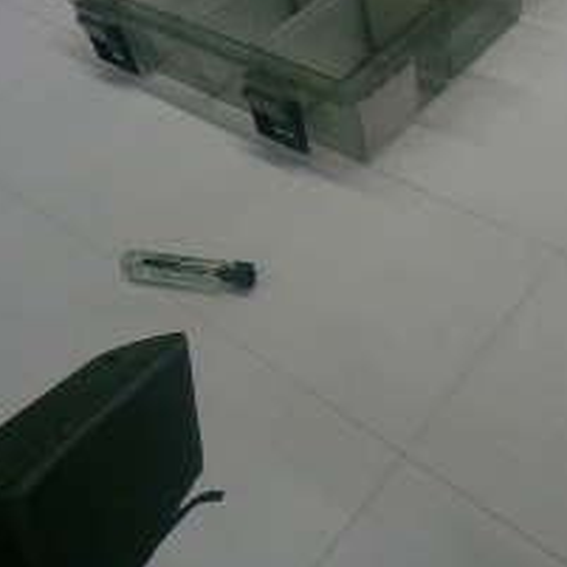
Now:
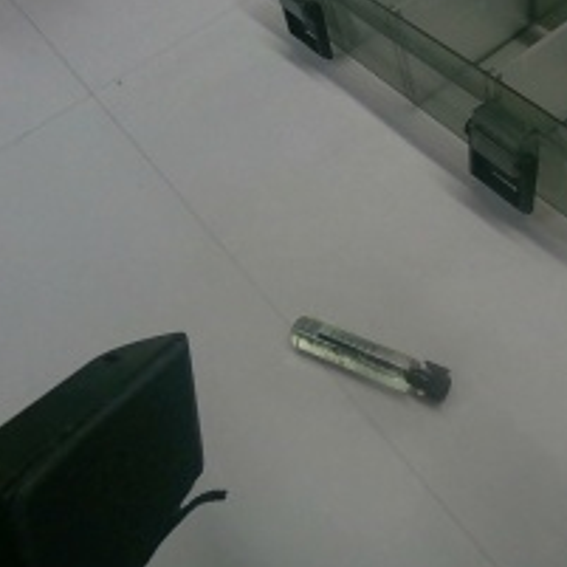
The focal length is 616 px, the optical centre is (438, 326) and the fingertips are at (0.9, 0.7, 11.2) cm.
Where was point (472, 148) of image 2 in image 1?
[254, 113]
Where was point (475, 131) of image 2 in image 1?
[250, 94]
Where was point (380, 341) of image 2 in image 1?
[194, 254]
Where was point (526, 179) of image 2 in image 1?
[295, 123]
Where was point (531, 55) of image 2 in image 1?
[283, 30]
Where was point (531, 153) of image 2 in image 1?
[293, 100]
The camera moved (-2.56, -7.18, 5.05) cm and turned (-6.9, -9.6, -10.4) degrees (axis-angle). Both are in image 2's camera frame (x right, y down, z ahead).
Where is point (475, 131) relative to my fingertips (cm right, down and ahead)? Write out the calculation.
In image 1: (250, 94)
Lens distortion: small
Without the rotation = (250, 94) rotated by (6.9, 9.6, 10.4) degrees = (403, -8)
Shift in y = -8 - 131 = -139 px
Pixels from centre = -8 - 326 = -334 px
Depth = (focal length * move down - pixels from centre * move ahead) / shift = (616 * (-7.18) - (-334) * 5.05) / (-139) = (-4422.88 - (-1686.7)) / (-139) = -2736.18 / (-139) = 19.7 cm
Right of the camera = (x - centre x) * depth / focal length = (475 - 438) * 19.7 / 616 = 1.2 cm
Down from the camera = (y - centre y) * depth / focal length = (131 - 326) * 19.7 / 616 = -6.2 cm
Offset = (right, down, depth) - fingertips = (1.2, -6.2, 19.7) - (0.9, 0.7, 11.2) = (0.3, -6.9, 8.5) cm
Between the fingers? no
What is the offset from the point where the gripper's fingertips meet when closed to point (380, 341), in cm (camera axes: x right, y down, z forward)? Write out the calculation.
In image 1: (194, 254)
Lens distortion: small
Without the rotation = (194, 254) rotated by (6.9, 9.6, 10.4) degrees = (325, 150)
Shift in y = 150 - 341 = -191 px
Pixels from centre = 150 - 326 = -176 px
Depth = (focal length * move down - pixels from centre * move ahead) / shift = (616 * (-7.18) - (-176) * 5.05) / (-191) = (-4422.88 - (-888.8)) / (-191) = -3534.08 / (-191) = 18.5 cm
Right of the camera = (x - centre x) * depth / focal length = (380 - 438) * 18.5 / 616 = -1.7 cm
Down from the camera = (y - centre y) * depth / focal length = (341 - 326) * 18.5 / 616 = 0.5 cm
Offset = (right, down, depth) - fingertips = (-1.7, 0.5, 18.5) - (0.9, 0.7, 11.2) = (-2.6, -0.2, 7.3) cm
Between the fingers? no
